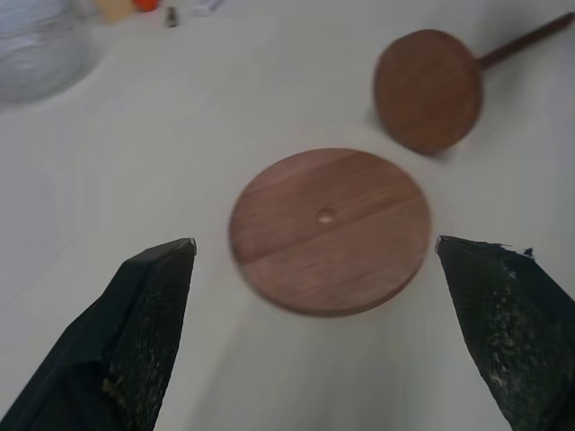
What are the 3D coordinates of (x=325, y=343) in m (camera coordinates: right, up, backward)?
(0.022, -0.074, -0.208)

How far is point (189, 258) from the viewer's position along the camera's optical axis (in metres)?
0.097

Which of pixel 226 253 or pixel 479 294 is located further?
pixel 226 253

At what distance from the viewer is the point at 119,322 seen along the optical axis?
0.201ft

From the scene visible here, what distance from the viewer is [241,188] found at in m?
0.293

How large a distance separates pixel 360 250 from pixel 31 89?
435 millimetres

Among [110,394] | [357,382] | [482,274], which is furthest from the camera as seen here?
[357,382]

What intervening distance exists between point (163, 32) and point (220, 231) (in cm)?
37.5

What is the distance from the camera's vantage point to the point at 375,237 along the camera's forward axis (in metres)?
0.234

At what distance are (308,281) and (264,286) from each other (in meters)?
0.028

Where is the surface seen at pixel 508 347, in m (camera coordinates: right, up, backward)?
(0.045, -0.026, -0.071)

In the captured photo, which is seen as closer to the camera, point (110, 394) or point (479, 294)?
point (110, 394)

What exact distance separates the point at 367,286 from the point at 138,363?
6.62 inches

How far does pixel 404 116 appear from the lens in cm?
27.9

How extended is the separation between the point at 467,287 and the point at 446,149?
0.223 meters

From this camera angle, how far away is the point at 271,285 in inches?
8.95

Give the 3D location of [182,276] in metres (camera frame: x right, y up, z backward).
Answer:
(-0.027, -0.015, -0.091)

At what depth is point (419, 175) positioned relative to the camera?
0.270 metres

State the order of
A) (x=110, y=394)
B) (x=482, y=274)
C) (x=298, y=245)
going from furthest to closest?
(x=298, y=245) → (x=482, y=274) → (x=110, y=394)

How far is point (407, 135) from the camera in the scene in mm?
283

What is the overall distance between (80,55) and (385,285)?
18.35 inches

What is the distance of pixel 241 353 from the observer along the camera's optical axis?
213 mm

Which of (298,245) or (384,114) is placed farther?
(384,114)
